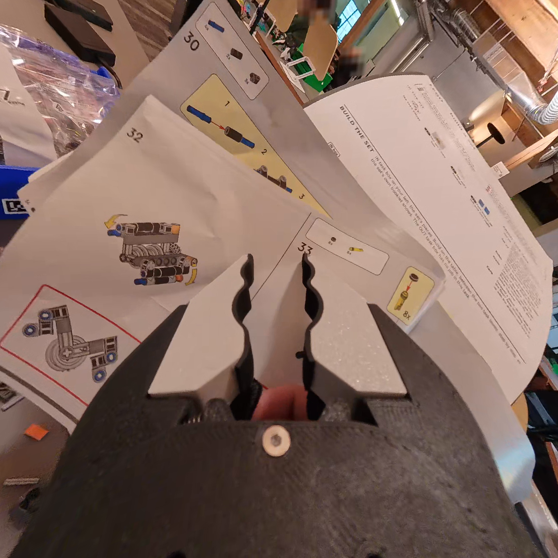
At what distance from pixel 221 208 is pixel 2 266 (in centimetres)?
12.5

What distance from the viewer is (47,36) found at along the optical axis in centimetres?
45.1

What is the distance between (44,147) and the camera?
25.2 cm

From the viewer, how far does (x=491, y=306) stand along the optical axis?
19.6 cm

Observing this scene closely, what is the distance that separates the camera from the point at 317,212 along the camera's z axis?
15.3 cm

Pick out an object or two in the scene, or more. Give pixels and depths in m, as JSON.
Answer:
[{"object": "booklet", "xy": [169, 187], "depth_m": 0.151}]

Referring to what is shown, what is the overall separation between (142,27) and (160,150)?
3.07 m

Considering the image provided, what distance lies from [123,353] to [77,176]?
11.0 centimetres

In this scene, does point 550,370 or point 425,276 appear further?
point 550,370

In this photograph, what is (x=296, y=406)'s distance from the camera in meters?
0.13

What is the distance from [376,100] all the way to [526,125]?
7591 mm

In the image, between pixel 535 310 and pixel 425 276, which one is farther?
pixel 535 310

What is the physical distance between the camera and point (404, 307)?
14.6 cm

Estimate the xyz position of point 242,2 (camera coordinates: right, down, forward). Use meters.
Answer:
(-0.279, -2.113, 1.789)

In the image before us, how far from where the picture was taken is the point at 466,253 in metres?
0.20

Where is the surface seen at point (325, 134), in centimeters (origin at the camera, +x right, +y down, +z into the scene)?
(3.4, -10.8, 17.5)

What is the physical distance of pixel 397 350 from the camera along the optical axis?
0.07m

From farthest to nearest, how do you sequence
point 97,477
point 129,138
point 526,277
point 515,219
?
point 515,219 → point 526,277 → point 129,138 → point 97,477
